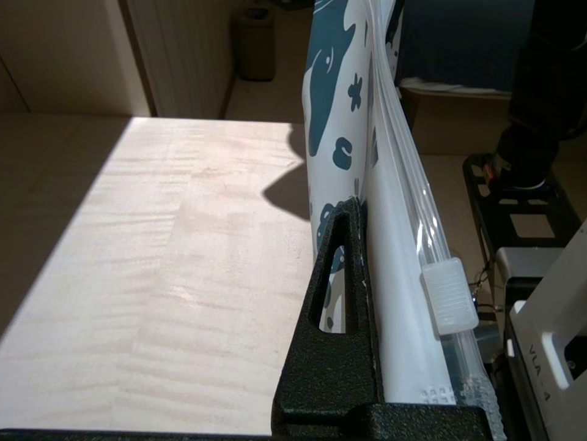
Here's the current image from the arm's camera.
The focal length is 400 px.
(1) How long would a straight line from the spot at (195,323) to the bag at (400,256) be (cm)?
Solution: approx 21.6cm
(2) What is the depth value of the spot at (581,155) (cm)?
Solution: 153.5cm or so.
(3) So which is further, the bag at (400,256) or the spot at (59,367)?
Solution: The spot at (59,367), by depth.
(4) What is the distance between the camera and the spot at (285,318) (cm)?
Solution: Close to 26.7cm.
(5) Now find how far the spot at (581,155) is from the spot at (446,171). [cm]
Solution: ~60.6cm
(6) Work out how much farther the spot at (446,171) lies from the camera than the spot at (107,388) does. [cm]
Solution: 125.6cm.
